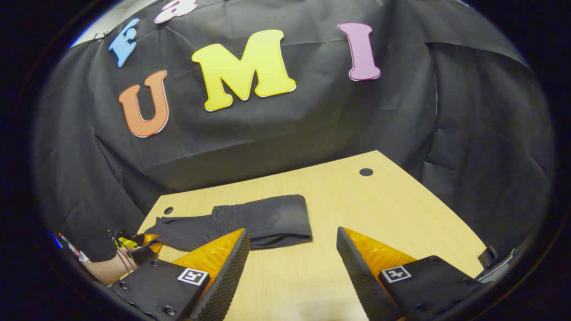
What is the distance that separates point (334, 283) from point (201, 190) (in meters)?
0.720

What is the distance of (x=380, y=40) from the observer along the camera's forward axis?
1.617 ft

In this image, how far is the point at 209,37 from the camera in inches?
19.11

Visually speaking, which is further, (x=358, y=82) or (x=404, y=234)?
(x=358, y=82)

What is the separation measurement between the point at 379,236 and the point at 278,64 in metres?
0.705

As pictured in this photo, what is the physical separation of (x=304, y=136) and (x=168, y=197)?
77.4cm

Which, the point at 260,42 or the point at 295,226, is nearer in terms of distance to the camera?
the point at 295,226

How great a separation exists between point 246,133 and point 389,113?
24.79 inches

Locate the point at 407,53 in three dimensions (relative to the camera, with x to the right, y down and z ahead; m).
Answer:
(0.565, -0.571, 0.510)

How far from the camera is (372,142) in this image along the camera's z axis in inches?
28.34

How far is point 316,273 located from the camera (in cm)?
31.1

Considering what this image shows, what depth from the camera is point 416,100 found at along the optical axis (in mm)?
610

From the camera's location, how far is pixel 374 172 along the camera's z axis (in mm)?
616

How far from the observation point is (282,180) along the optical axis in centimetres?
71.0

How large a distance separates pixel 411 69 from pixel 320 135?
0.590 m

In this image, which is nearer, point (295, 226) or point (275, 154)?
point (295, 226)

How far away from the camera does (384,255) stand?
85 mm

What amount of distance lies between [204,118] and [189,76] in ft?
0.735

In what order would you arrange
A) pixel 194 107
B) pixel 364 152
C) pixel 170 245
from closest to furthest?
pixel 170 245, pixel 194 107, pixel 364 152

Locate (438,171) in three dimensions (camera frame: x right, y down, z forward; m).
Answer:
(0.854, 0.071, 0.696)

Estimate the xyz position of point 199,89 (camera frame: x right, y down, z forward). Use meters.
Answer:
(-0.348, -0.320, 0.585)

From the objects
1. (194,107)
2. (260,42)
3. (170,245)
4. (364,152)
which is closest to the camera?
(170,245)

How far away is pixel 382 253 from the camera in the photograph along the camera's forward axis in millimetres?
88
